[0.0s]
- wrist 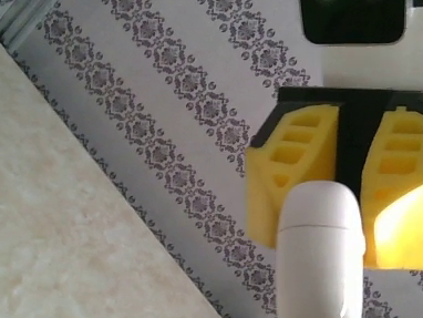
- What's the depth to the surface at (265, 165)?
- 14.4 cm from the camera.
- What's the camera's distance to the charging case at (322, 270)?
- That's 9.7 cm.
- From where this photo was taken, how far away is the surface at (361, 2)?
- Maybe 16.6 cm.
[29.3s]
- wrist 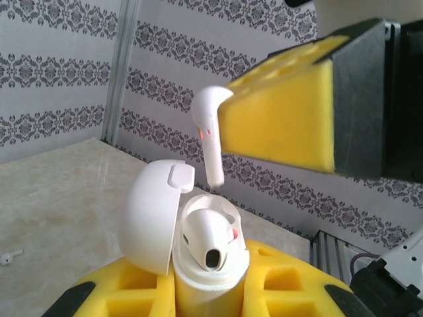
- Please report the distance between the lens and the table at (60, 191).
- Approximately 55.2 cm.
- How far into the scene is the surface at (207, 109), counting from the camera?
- Depth: 8.6 cm.
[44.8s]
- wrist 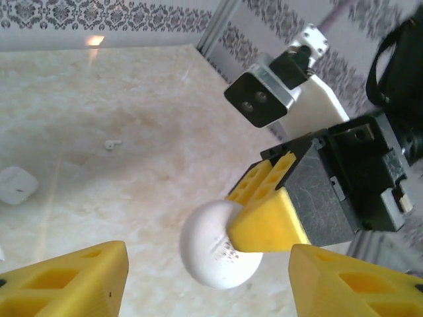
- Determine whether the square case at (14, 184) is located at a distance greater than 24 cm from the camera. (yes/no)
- yes
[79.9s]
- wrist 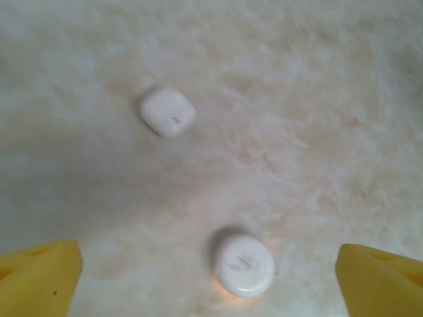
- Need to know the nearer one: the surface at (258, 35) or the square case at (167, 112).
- The square case at (167, 112) is the nearer one.
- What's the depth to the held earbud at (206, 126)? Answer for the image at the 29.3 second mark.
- 8.6 cm, roughly.
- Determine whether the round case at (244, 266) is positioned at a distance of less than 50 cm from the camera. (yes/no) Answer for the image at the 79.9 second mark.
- yes
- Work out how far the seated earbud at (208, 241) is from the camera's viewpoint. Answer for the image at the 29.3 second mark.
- 6.3 cm from the camera.
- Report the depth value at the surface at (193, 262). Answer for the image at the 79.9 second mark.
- Its depth is about 21.8 cm.
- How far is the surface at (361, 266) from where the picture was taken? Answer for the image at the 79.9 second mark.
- Depth: 8.2 cm.
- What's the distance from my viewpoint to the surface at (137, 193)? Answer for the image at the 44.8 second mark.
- The depth is 42.3 cm.
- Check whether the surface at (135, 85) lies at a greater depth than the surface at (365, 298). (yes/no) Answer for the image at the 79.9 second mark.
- yes
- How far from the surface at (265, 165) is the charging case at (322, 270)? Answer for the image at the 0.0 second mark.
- They're about 5.3 cm apart.
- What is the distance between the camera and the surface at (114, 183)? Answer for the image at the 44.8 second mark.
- 41.3 cm from the camera.
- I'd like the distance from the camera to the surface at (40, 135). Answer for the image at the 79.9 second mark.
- It's 22.7 cm away.
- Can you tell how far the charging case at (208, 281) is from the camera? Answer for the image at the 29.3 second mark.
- Estimated at 6.3 cm.
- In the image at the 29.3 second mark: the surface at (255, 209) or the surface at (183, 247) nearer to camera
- I'd say the surface at (183, 247).
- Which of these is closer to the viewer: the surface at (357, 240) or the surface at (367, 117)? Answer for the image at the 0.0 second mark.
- Pretty sure it's the surface at (357, 240).
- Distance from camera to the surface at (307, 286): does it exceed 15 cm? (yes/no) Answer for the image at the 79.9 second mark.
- yes
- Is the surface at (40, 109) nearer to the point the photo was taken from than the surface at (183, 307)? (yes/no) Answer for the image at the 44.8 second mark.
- no
